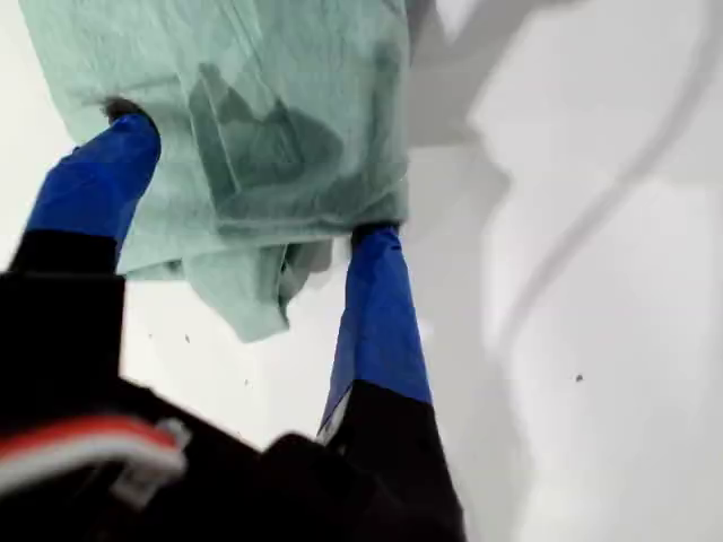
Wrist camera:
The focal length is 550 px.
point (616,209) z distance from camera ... 22.6 cm
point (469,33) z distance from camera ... 22.2 cm
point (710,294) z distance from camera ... 22.5 cm
